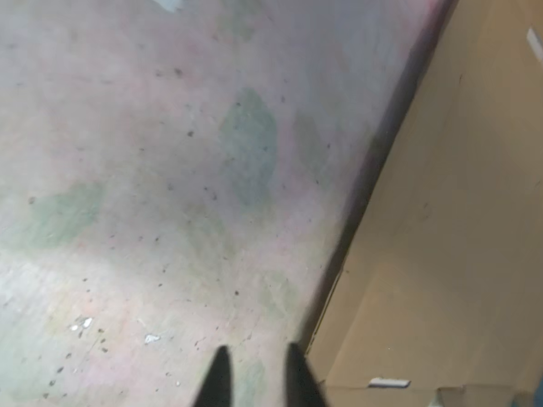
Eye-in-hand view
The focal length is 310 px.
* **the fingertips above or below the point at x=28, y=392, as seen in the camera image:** Above.
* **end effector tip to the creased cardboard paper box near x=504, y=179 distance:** 28 cm.
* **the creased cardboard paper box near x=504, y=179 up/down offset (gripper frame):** Down: 3 cm.
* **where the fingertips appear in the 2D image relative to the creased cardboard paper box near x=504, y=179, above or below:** Below.
